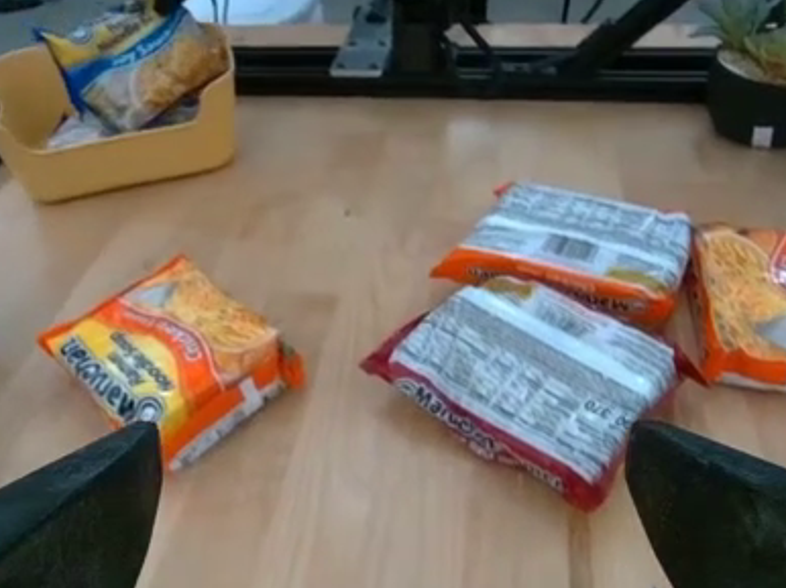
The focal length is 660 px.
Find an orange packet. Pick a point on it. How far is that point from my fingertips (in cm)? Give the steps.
Where the fingertips would meet: at (398, 461), depth ~ 11.0 cm
Orange packet: at (170, 357), depth ~ 35.7 cm
Forward = object depth - fingertip depth = 35.7 - 11.0 = 24.7 cm
Right of the fingertips ~ -10.1 cm
Down from the fingertips ~ -1.3 cm
Straight-line distance = sqrt(forward**2 + right**2 + down**2) = sqrt(24.7**2 + (-10.1)**2 + (-1.3)**2) = 26.7 cm
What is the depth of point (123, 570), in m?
0.09
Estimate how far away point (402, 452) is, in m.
0.34
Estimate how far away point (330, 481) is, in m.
0.33
